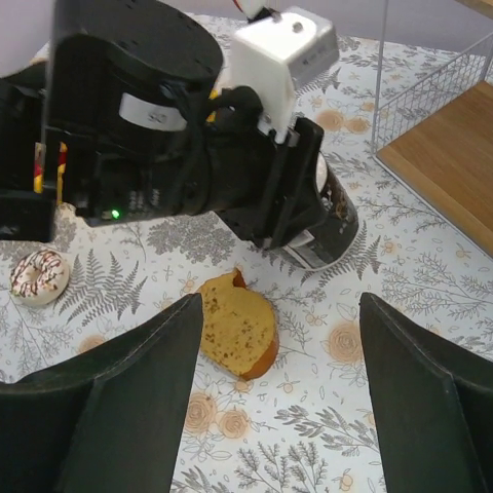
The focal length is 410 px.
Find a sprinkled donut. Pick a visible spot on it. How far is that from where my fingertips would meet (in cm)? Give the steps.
Where the fingertips would meet: pixel (280, 303), depth ≈ 14.9 cm
Sprinkled donut: pixel (40, 277), depth ≈ 47.8 cm
Ahead = object depth - fingertip depth = 47.8 - 14.9 = 32.9 cm
Right of the fingertips ≈ -29.0 cm
Down from the fingertips ≈ 1.3 cm
Total distance = √(ahead² + right² + down²) = √(32.9² + (-29.0)² + 1.3²) = 43.9 cm
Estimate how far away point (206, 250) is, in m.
0.499
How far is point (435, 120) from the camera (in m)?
0.521
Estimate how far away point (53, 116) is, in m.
0.176
